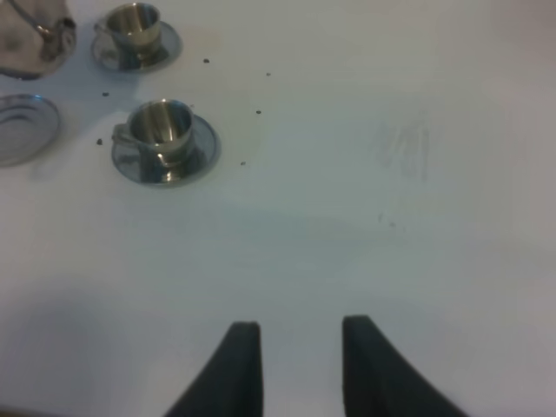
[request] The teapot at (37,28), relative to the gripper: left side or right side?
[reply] From what I can see, left.
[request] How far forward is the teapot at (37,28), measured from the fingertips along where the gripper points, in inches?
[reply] Roughly 13 inches ahead of the tips.
